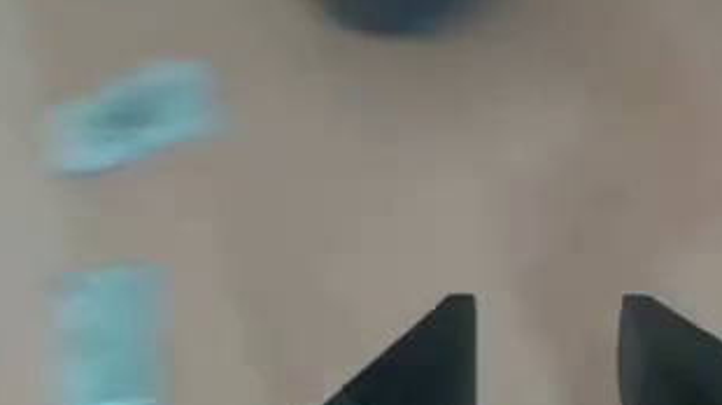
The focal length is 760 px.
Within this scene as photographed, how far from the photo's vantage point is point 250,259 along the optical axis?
11.10 inches

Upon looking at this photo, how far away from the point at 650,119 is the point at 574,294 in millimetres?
72

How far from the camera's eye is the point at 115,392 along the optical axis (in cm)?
27.6

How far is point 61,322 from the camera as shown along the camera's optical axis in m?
0.291

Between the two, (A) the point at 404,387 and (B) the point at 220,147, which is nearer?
(A) the point at 404,387

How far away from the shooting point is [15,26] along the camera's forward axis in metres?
0.349

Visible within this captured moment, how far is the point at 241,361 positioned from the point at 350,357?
0.039m

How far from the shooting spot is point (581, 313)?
0.808ft

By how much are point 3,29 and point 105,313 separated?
14.3 cm

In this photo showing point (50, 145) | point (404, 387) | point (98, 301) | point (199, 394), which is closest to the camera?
point (404, 387)

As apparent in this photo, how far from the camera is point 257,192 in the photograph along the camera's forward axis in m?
0.292

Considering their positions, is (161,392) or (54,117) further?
(54,117)

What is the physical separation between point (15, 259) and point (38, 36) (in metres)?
0.100

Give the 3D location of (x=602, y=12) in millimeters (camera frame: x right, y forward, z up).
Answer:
(94, 285, 74)

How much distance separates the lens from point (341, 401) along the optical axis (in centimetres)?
7.5

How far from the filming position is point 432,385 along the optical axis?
0.076 metres

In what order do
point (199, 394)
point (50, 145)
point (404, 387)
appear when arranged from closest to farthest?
point (404, 387)
point (199, 394)
point (50, 145)

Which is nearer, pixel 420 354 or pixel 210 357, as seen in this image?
pixel 420 354

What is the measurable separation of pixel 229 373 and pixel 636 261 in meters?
0.146

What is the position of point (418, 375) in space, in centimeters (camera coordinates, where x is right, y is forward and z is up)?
(0.6, 7.8, -1.8)

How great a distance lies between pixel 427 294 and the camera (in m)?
0.262

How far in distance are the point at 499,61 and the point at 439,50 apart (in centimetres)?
2.4

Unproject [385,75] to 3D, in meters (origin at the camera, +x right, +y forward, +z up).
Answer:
(0.011, 0.297, 0.049)
